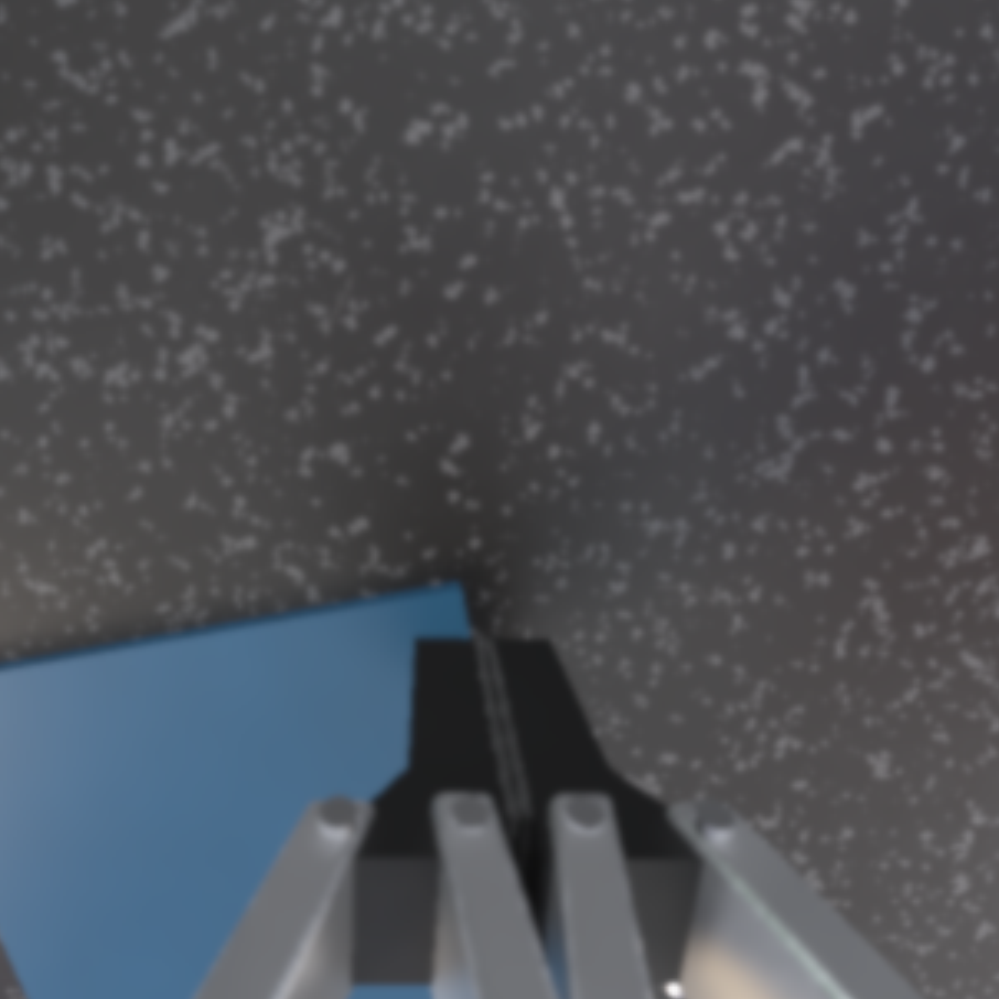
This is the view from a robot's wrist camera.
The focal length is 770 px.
What is the full left/right, up/down, forward/back move of the jaws toward the tile at pixel (167, 805)? Roughly is fine. Answer in a sentence. -> 6 cm to the left, 3 cm down and 1 cm forward to get there.
Please say distance from gripper finger tip until pixel (739, 147). Roughly is fine. Answer in a sentence. -> Pixel (739, 147) is 9 cm away.
